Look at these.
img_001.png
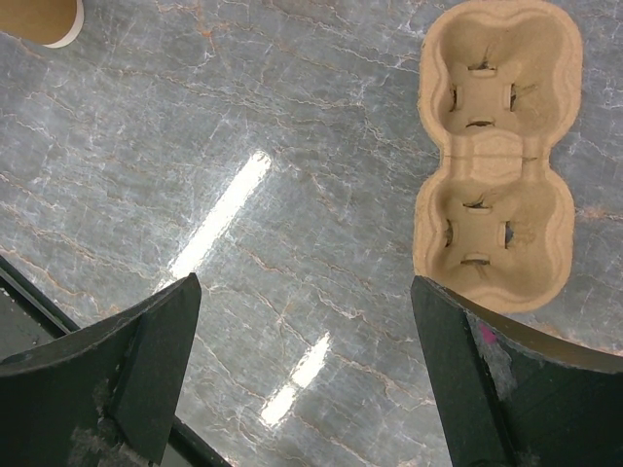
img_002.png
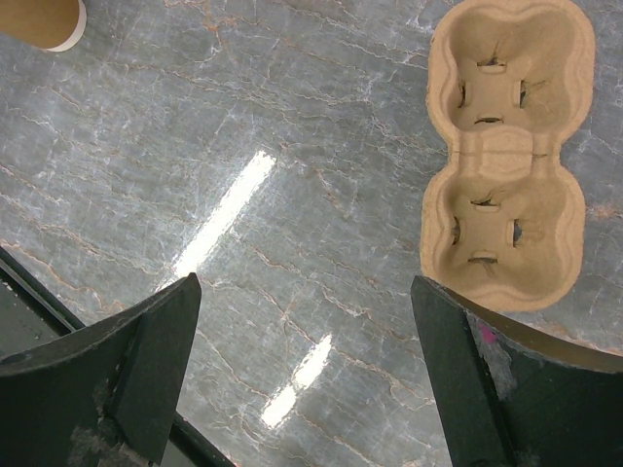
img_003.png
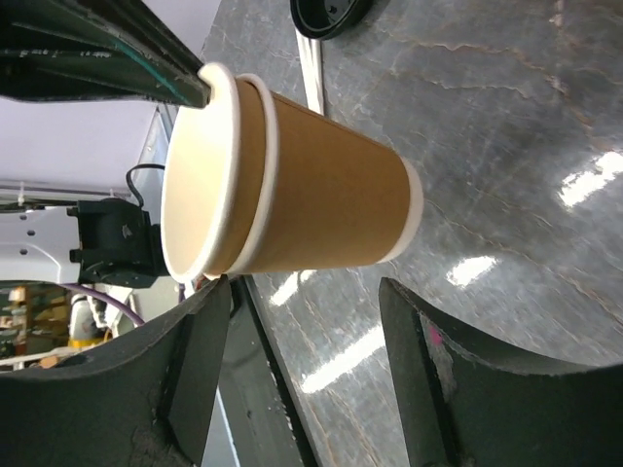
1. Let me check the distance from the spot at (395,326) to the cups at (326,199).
2.1 inches.
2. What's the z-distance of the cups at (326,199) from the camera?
5.8 inches.
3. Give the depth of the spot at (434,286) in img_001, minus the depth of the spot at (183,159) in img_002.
-8.5 inches.
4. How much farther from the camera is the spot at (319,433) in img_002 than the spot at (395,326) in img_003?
8.2 inches.
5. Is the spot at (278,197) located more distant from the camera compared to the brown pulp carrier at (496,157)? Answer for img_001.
Yes.
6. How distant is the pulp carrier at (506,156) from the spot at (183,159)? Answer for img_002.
10.4 inches.
